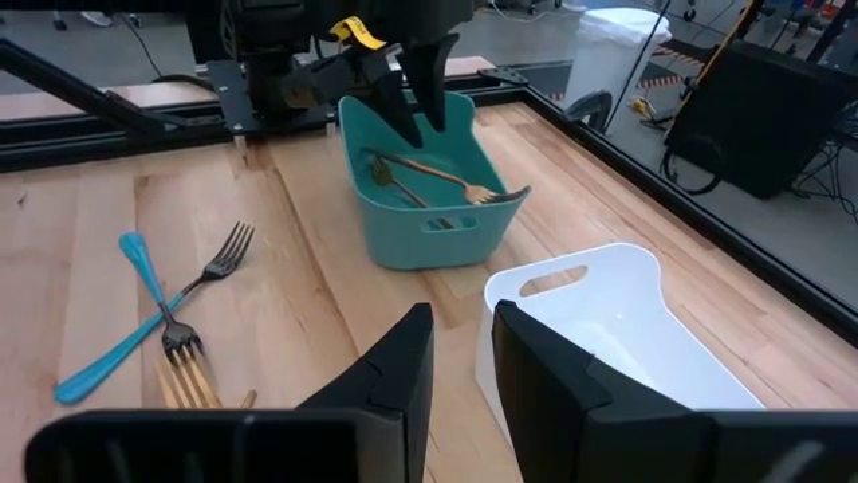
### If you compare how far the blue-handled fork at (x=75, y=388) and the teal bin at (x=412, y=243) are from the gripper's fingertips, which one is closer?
teal bin

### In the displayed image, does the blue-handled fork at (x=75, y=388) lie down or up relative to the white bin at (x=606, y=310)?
down

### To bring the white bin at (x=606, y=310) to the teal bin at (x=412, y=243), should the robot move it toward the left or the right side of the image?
left

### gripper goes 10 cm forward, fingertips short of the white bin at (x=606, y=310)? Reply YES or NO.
YES

